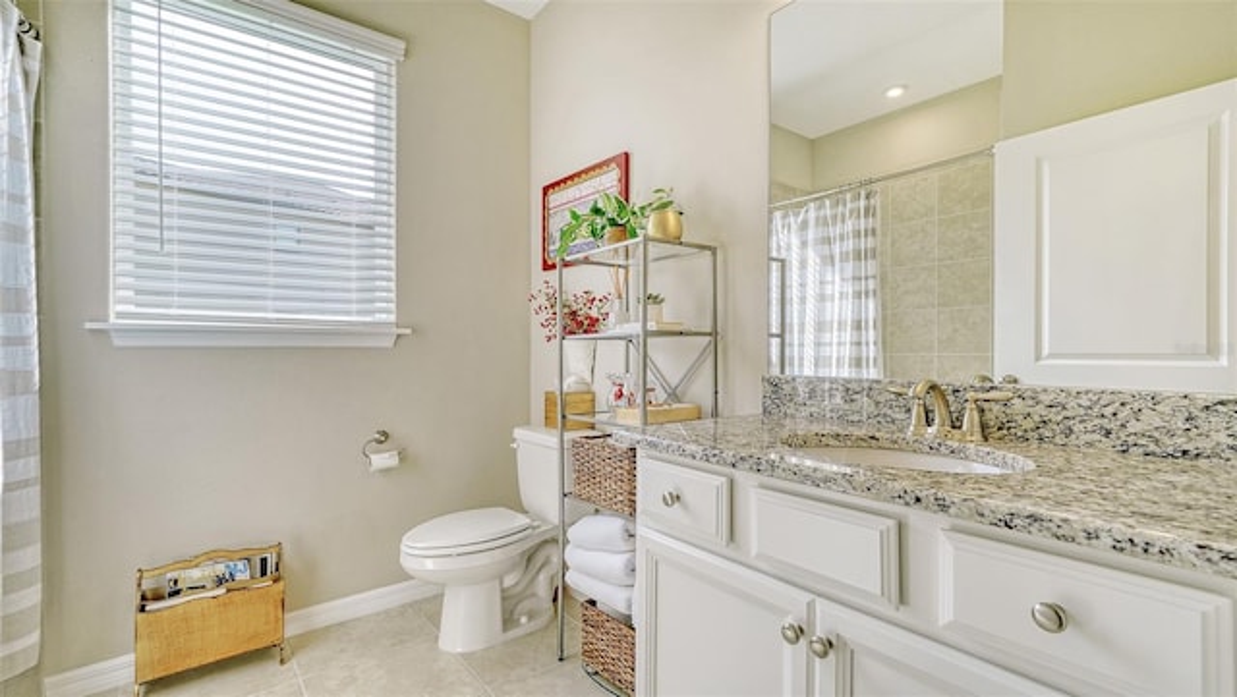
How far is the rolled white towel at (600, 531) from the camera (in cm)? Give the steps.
Endpoints: (567, 530), (634, 537)
Actual size ≈ 20.5 cm
Size in pixels = √((634 − 567)² + (537 − 530)²) = 67 px
Focal length ≈ 570 px
Depth = focal length × actual size / size in pixels = 570 × 20.5 / 67 = 174.4 cm
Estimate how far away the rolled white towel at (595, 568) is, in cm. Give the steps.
Endpoints: (565, 561), (634, 569)
Actual size ≈ 21.1 cm
Size in pixels = √((634 − 565)² + (569 − 561)²) = 69 px
Depth = focal length × actual size / size in pixels = 570 × 21.1 / 69 = 174.3 cm
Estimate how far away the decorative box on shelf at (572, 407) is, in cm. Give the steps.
Endpoints: (543, 411), (595, 411)
Actual size ≈ 20.9 cm
Size in pixels = 595 − 543 = 52 px
Depth = focal length × actual size / size in pixels = 570 × 20.9 / 52 = 229.1 cm
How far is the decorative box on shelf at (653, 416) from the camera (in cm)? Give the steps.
Endpoints: (614, 417), (701, 411)
Actual size ≈ 27.8 cm
Size in pixels = √((701 − 614)² + (417 − 411)²) = 87 px
Depth = focal length × actual size / size in pixels = 570 × 27.8 / 87 = 182.1 cm
